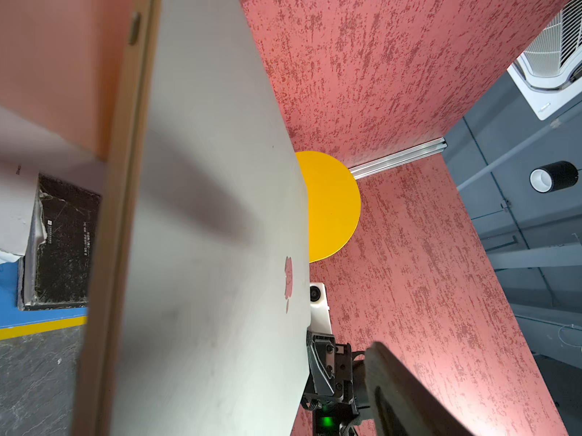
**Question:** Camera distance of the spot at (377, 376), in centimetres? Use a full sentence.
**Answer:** The depth of the spot at (377, 376) is 8.8 centimetres.

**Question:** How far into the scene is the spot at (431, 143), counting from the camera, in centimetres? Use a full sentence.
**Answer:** The spot at (431, 143) sits 84.8 centimetres from the camera.

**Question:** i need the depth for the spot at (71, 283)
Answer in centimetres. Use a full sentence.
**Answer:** The spot at (71, 283) appears at a camera distance of 26.6 centimetres.

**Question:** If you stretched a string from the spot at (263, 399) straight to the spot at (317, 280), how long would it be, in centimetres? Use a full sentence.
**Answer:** The vector from the spot at (263, 399) to the spot at (317, 280) has a length of 73.3 centimetres.

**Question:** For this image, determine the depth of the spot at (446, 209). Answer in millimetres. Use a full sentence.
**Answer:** The camera sees the spot at (446, 209) at a depth of 836 millimetres.

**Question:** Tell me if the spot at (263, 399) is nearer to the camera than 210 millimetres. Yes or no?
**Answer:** yes

